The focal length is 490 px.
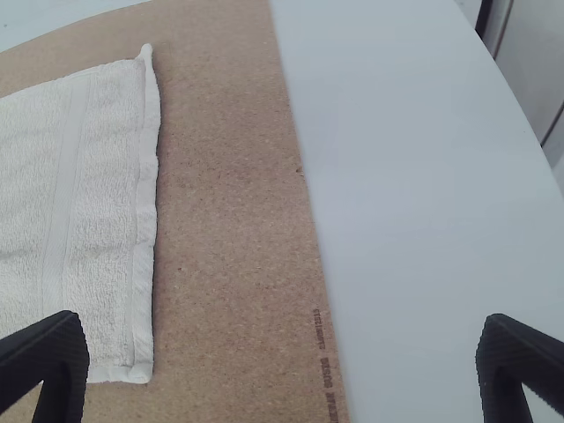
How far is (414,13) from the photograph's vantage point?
38.9 centimetres

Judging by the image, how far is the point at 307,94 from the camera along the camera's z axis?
1.139 ft

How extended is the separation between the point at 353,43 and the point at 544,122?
0.666 meters

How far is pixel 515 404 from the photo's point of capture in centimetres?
8.3

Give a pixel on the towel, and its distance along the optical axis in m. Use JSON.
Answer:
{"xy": [89, 221], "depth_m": 0.301}

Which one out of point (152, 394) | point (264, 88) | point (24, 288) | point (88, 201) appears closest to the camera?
point (152, 394)

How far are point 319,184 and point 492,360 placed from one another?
8.99 inches

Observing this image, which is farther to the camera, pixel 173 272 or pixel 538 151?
pixel 538 151

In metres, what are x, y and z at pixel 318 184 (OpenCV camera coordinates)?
(0.019, -0.024, 0.312)

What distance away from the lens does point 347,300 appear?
27.4 centimetres

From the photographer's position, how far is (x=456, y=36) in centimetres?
37.5

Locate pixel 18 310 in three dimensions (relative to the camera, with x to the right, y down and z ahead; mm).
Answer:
(-181, 59, 273)

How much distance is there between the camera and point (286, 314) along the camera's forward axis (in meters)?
0.271

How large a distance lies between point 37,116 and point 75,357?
0.327 meters

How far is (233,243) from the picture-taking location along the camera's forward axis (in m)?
0.294

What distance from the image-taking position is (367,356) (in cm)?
25.8

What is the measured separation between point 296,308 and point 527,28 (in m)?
0.804

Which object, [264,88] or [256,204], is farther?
[264,88]
